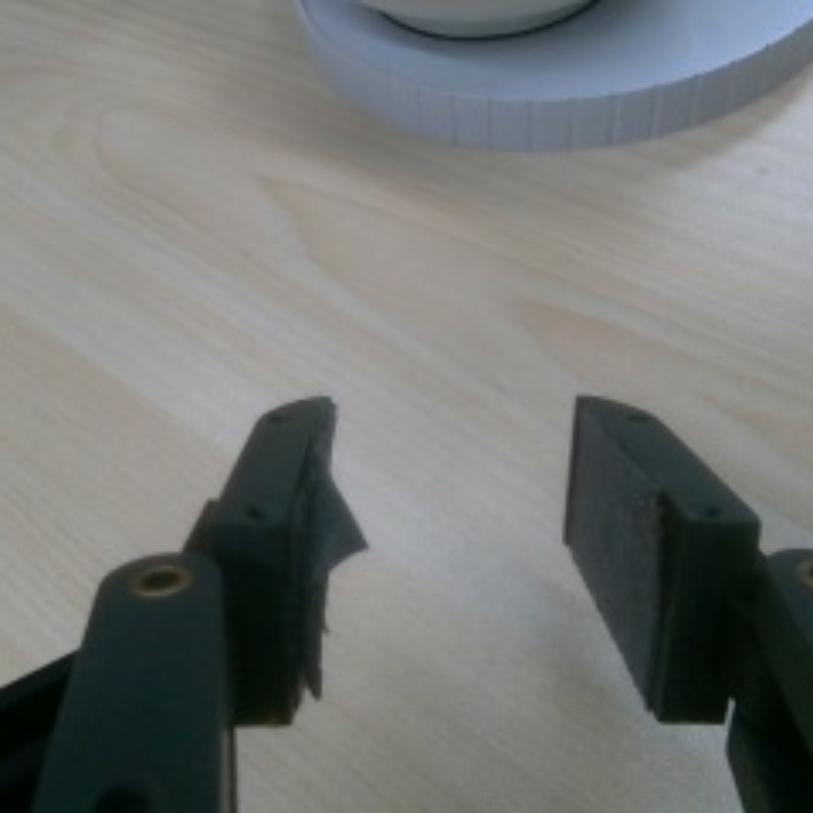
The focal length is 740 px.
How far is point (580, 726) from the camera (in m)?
0.12
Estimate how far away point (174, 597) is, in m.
0.07
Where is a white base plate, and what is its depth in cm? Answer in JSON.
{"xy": [648, 66], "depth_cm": 17.9}
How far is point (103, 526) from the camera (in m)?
0.15
